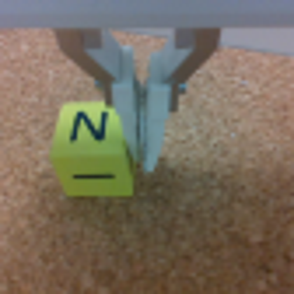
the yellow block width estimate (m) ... 0.030
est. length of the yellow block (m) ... 0.045
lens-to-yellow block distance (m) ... 0.155
